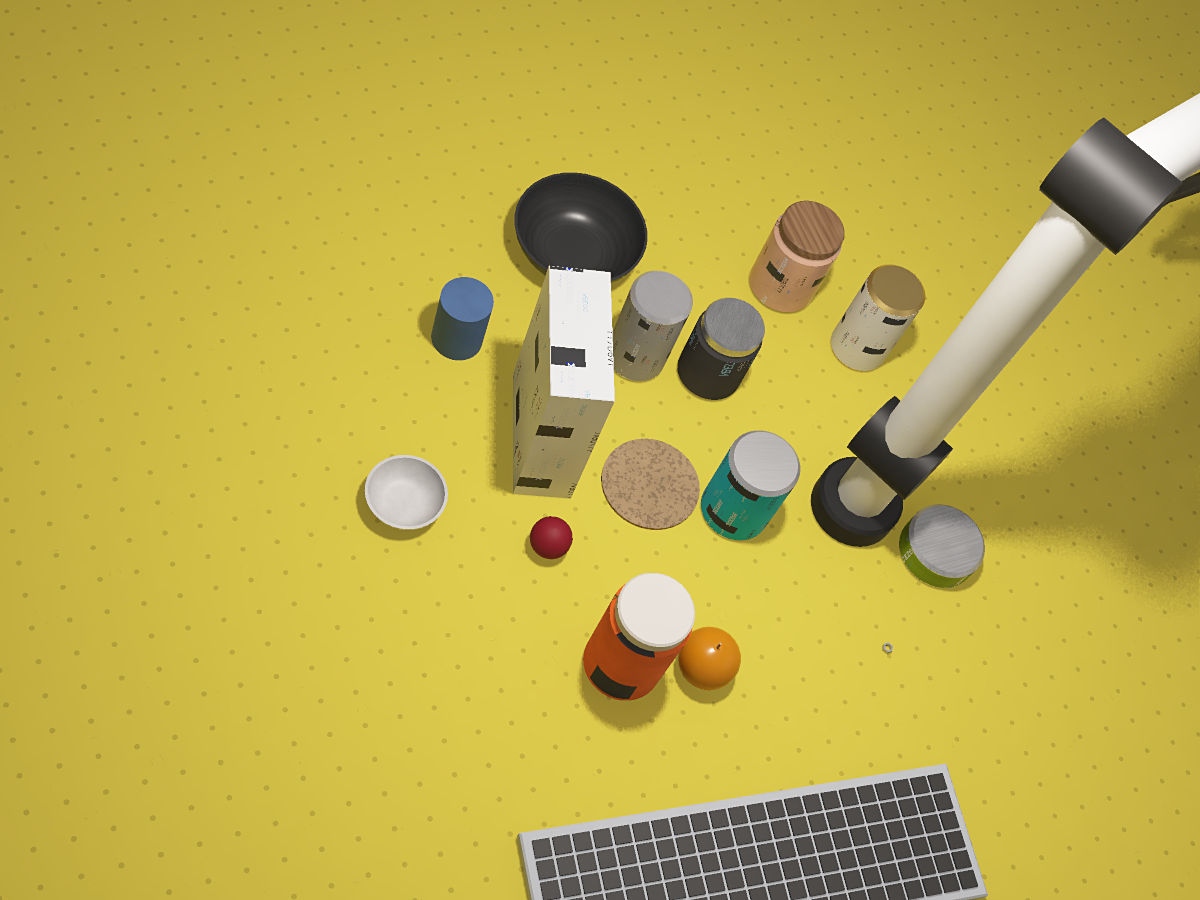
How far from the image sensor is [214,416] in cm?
156.7

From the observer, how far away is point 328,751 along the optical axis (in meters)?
1.432

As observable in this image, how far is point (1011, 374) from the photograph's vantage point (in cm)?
181.5

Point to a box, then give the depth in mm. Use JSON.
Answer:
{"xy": [562, 382], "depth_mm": 1436}

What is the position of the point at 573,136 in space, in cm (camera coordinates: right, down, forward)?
(-3.1, -36.6, 184.1)

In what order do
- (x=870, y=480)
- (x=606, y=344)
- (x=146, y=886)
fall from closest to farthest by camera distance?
(x=146, y=886) < (x=606, y=344) < (x=870, y=480)

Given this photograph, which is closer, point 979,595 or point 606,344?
point 606,344

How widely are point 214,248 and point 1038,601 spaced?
0.949m

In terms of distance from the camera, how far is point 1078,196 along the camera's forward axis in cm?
118.3

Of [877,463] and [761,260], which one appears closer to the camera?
[877,463]

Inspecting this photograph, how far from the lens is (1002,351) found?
135.6 cm

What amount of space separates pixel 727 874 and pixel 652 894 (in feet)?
0.244

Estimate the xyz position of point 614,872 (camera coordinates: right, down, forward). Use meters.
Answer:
(0.013, 0.381, 1.420)

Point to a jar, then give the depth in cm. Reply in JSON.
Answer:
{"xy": [639, 636], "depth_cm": 139.8}

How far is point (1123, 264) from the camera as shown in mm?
1935

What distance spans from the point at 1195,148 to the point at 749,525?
0.568 metres

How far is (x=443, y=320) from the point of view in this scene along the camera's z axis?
1611mm

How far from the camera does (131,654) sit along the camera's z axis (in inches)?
56.50

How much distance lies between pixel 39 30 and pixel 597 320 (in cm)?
75.6
